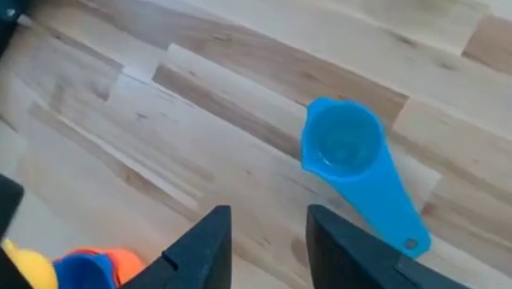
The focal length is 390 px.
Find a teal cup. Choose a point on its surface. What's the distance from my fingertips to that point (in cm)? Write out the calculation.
Where the fingertips would meet: at (275, 221), depth ≈ 10.9 cm
Teal cup: at (344, 146), depth ≈ 31.5 cm
Forward = object depth − fingertip depth = 31.5 − 10.9 = 20.6 cm
Right of the fingertips ≈ 7.6 cm
Down from the fingertips ≈ -2.5 cm
Total distance = √(forward² + right² + down²) = √(20.6² + 7.6² + (-2.5)²) = 22.1 cm
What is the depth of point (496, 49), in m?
0.29
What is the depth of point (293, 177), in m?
0.34
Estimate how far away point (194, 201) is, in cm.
36.8
